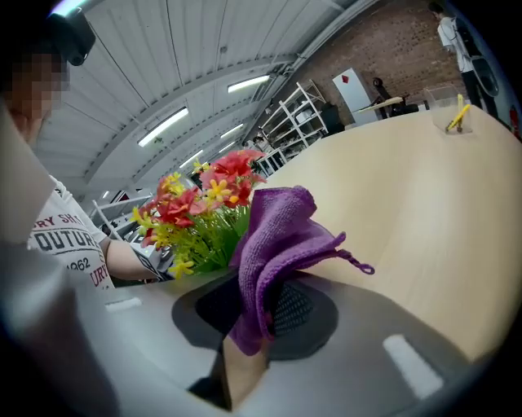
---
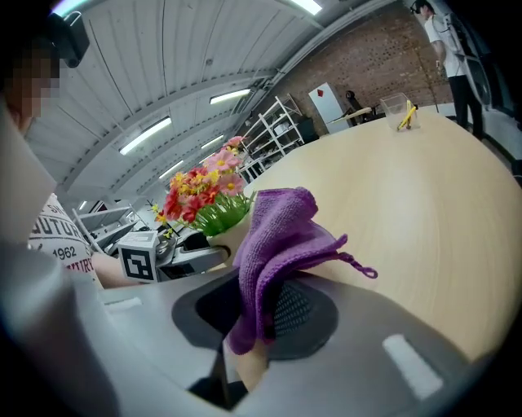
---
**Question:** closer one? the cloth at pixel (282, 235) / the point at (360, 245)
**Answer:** cloth at pixel (282, 235)

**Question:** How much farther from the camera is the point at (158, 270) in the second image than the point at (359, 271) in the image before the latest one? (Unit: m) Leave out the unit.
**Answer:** 0.04

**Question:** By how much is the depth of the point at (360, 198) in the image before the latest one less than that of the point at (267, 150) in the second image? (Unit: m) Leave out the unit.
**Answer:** 5.05

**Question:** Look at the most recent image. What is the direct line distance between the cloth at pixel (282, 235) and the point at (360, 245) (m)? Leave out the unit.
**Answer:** 0.12

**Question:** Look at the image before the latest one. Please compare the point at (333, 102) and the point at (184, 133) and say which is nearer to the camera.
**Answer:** point at (333, 102)

